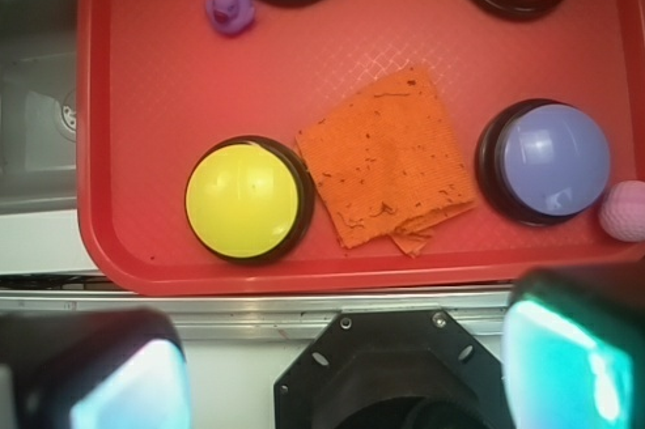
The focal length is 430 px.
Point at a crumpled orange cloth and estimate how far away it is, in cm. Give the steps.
Position in the image: (387, 157)
Edges: (354, 93), (424, 242)
Span in pixels = sqrt((424 - 354)^2 + (242 - 93)^2) = 165 px
Physical span: about 11.3 cm
Depth = focal length * physical span / span in pixels = 430 * 11.3 / 165 = 29.4 cm
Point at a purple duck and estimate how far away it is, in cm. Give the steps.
Position in the image: (228, 9)
Edges: (210, 22), (253, 0)
Span in pixels = sqrt((253 - 210)^2 + (22 - 0)^2) = 48 px
Physical span: about 3.4 cm
Depth = focal length * physical span / span in pixels = 430 * 3.4 / 48 = 30.5 cm
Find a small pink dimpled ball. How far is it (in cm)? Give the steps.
Position in the image: (635, 211)
Edges: (633, 181), (633, 242)
Span in pixels = 242 - 181 = 61 px
Physical span: about 4.0 cm
Depth = focal length * physical span / span in pixels = 430 * 4.0 / 61 = 28.2 cm
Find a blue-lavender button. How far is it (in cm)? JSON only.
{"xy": [551, 161], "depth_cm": 26.4}
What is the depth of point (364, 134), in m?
0.292
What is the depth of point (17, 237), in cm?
29.7
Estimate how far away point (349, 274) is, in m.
0.287
